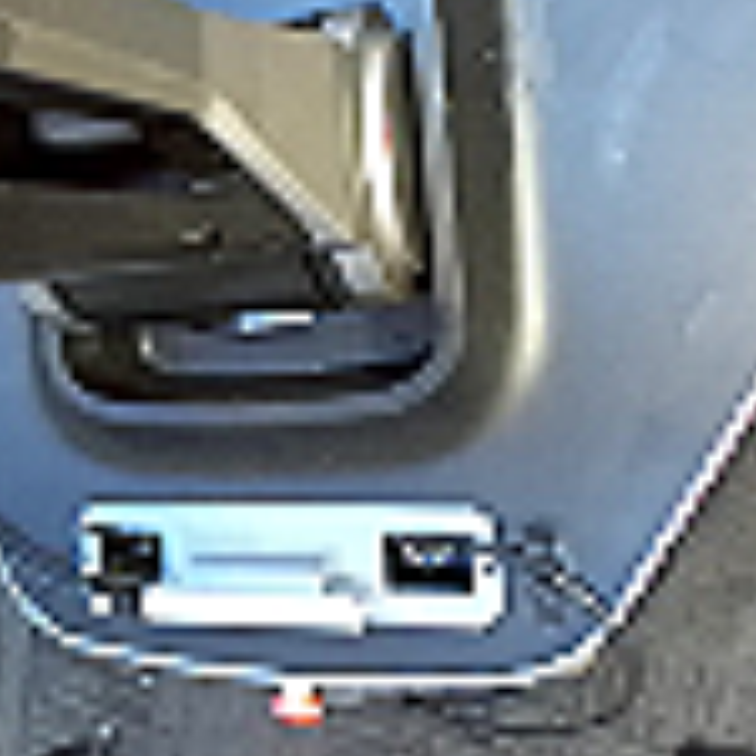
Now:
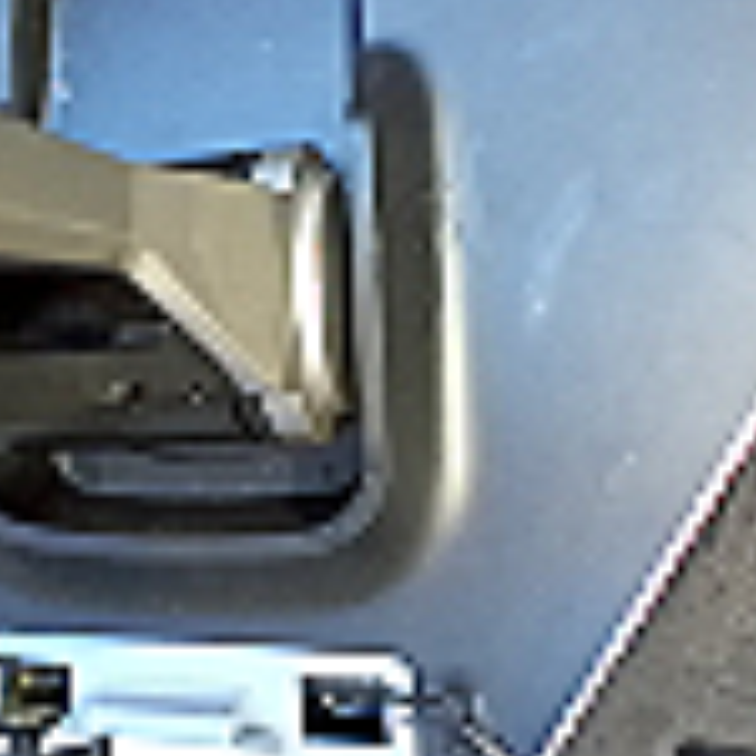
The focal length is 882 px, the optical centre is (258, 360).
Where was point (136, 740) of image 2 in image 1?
[229, 595]
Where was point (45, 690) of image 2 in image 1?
[139, 557]
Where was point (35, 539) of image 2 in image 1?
[123, 414]
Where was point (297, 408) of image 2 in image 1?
[367, 258]
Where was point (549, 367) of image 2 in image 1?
[625, 216]
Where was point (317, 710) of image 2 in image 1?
[400, 562]
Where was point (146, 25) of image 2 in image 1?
out of view
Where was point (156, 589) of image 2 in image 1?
[241, 457]
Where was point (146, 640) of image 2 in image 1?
[234, 505]
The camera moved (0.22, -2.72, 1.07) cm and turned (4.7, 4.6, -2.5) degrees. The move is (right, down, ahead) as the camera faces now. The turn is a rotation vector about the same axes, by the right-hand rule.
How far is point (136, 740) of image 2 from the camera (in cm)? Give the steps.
In image 1: (229, 595)
Lens distortion: small
With the camera's turn undone = (229, 595) rotated by (-4.7, -4.6, 2.5) degrees = (144, 673)
Shift in y = 673 - 740 = -67 px
Pixels from centre = 673 - 360 = 313 px
Depth = (focal length * move down - pixels from centre * move ahead) / shift = (882 * (-2.72) - 313 * 1.07) / (-67) = (-2399.04 - 334.91) / (-67) = -2733.95 / (-67) = 40.8 cm
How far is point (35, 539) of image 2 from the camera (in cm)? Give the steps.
In image 1: (123, 414)
Lens distortion: small
With the camera's turn undone = (123, 414) rotated by (-4.7, -4.6, 2.5) degrees = (44, 481)
Shift in y = 481 - 539 = -58 px
Pixels from centre = 481 - 360 = 121 px
Depth = (focal length * move down - pixels from centre * move ahead) / shift = (882 * (-2.72) - 121 * 1.07) / (-58) = (-2399.04 - 129.47) / (-58) = -2528.51 / (-58) = 43.6 cm
